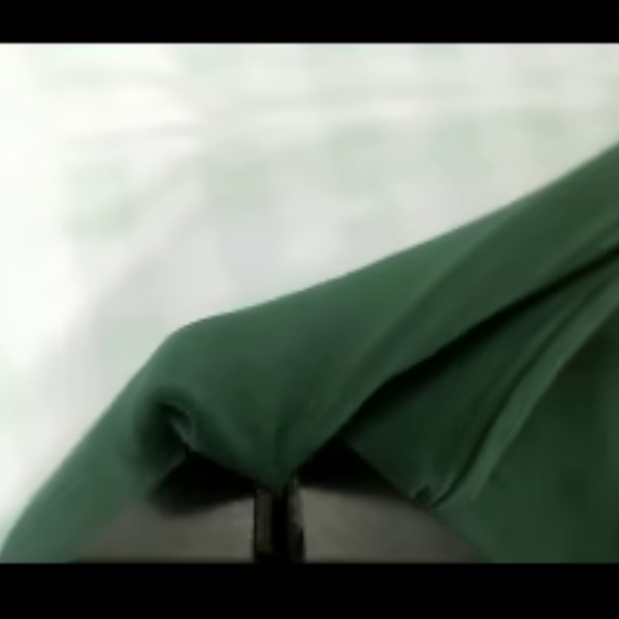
Prompt: Let me know the depth of the spot at <13, 428>. Answer in inches.
Response: 13.4 inches

Prompt: Tell me which of the spot at <78, 379> and the spot at <301, 233> sits nearer to the lens.
Response: the spot at <78, 379>

Prompt: How far into the scene is the spot at <369, 162>, counting from the camera in inches?
Response: 16.9 inches

Prompt: Guess how far the spot at <44, 468> is from the lens. Answer in inches.
Response: 13.7 inches

